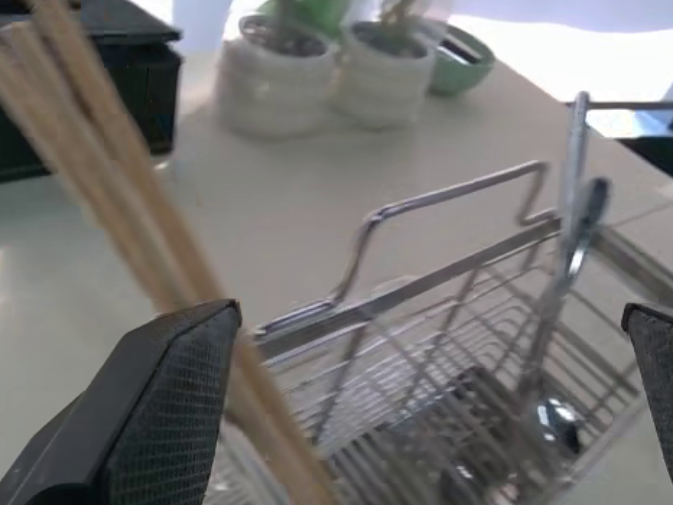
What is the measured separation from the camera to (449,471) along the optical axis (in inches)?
10.85

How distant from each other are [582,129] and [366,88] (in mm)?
332

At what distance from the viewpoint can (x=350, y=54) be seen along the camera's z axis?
1.795 ft

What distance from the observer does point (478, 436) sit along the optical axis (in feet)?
0.922

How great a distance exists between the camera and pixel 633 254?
24.4 centimetres

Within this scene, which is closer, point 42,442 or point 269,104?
point 42,442

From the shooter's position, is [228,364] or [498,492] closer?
[228,364]

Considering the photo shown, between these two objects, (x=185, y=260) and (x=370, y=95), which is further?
(x=370, y=95)

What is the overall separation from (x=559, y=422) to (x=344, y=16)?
0.418 m

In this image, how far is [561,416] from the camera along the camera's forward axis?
0.253 metres

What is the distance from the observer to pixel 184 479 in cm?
7.6

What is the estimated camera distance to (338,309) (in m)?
0.174

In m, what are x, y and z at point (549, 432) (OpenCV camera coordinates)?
(0.098, 0.083, 0.251)

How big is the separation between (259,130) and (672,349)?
452mm

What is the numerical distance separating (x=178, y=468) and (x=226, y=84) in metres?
0.456

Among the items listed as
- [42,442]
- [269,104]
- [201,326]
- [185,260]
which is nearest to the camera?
[42,442]

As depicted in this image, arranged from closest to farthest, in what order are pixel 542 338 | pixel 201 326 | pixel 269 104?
pixel 201 326 → pixel 542 338 → pixel 269 104

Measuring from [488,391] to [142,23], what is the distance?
13.18 inches

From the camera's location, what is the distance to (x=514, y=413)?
10.56 inches

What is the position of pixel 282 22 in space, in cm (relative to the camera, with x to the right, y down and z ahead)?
(-4.5, -19.6, 49.7)

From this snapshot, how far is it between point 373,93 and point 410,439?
1.208 ft

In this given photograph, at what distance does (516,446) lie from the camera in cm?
26.5

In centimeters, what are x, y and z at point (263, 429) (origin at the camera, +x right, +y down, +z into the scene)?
(-1.8, 4.5, 14.4)
